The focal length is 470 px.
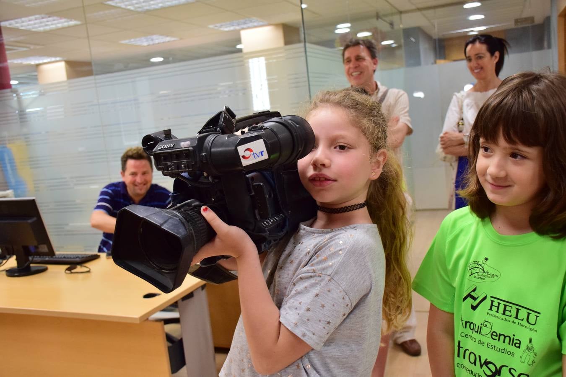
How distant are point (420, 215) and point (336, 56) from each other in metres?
1.35

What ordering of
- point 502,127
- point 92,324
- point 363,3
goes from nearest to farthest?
1. point 502,127
2. point 92,324
3. point 363,3

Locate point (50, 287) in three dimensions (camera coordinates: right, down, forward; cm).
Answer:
(-113, 48, 228)

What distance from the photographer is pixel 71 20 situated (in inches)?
157

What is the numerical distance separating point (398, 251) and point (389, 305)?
0.13 meters

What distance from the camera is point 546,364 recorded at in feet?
2.77

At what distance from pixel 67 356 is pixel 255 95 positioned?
6.93ft

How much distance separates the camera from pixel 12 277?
2.54 m

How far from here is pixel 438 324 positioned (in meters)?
1.03

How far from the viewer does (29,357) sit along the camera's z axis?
2395 millimetres

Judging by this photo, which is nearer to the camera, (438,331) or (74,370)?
(438,331)

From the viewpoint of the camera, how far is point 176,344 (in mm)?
2172

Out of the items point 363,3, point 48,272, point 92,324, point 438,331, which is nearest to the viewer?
point 438,331

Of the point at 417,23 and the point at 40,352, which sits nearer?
the point at 40,352

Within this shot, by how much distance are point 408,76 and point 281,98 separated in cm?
108

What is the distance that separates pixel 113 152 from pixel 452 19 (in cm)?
292

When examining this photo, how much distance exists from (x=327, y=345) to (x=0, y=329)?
2.27 m

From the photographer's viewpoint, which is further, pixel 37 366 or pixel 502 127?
pixel 37 366

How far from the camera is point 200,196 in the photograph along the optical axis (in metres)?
0.89

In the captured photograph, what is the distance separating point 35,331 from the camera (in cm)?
235

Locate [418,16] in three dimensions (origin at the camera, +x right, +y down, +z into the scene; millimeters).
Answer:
(1057, -1343, 3680)

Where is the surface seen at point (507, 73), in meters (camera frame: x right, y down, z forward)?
(1.44, -0.74, 3.02)

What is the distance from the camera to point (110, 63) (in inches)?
155
